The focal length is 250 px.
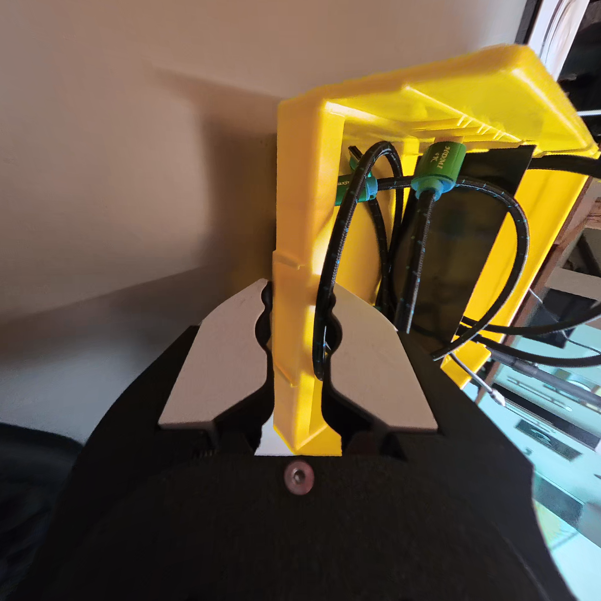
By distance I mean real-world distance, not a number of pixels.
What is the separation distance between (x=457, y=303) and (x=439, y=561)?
0.195 metres

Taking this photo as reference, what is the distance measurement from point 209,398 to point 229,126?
0.120m

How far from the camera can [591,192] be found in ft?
3.935

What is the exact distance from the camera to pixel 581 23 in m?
2.193

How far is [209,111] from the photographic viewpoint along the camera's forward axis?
0.364 feet

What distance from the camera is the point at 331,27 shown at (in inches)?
5.13

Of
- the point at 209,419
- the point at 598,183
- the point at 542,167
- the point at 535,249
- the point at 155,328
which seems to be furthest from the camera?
the point at 598,183

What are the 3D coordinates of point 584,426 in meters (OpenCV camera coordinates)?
(4.350, 1.923, 3.857)

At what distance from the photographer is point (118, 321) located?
0.395ft

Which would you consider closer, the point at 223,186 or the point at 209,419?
the point at 209,419

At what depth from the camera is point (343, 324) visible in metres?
0.097

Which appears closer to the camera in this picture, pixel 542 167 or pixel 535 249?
pixel 542 167

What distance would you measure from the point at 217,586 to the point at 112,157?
0.128 m

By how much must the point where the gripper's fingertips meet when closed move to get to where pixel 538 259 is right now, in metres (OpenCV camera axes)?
(0.247, -0.034, 0.116)

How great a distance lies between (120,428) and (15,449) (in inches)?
3.60

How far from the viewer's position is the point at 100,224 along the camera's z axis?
10.2 centimetres

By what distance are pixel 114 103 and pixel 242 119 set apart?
5.2cm

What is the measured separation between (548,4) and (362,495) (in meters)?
0.470

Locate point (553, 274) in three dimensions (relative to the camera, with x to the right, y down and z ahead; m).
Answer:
(1.453, -0.150, 1.449)

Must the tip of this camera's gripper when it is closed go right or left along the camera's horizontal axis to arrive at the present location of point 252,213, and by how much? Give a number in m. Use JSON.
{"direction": "left", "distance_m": 0.026}

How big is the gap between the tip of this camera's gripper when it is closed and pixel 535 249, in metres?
0.271

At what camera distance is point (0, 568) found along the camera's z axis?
110 millimetres

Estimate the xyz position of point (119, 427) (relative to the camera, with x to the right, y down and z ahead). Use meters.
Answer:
(-0.044, 0.031, 0.061)

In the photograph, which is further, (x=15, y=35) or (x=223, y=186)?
(x=223, y=186)

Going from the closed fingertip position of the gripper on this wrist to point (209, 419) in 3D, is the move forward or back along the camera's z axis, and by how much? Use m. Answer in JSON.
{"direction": "back", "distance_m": 0.081}

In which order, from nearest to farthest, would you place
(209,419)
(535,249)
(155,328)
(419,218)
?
(209,419), (419,218), (155,328), (535,249)

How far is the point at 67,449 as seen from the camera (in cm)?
12.2
